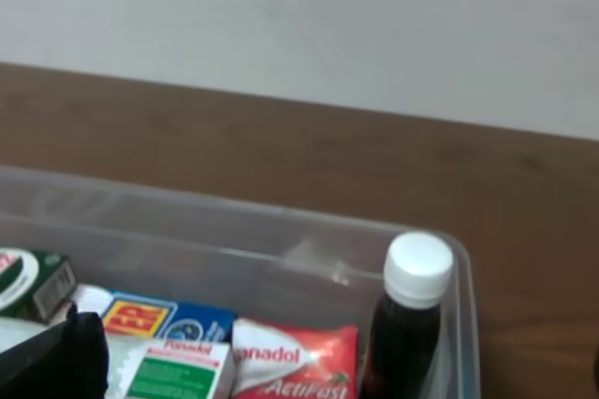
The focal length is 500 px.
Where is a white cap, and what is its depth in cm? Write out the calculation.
Location: (420, 254)
Edges: (409, 307), (426, 233)
Size in pixels = √((426 - 409)² + (307 - 233)²) = 76 px
True size ≈ 3.3 cm
Distance = focal length × true size / size in pixels = 500 × 3.3 / 76 = 21.7 cm
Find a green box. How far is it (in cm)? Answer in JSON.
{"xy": [3, 282], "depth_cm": 26.6}
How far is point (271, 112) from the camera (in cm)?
60.7
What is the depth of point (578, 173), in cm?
51.8
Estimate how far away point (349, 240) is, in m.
0.269
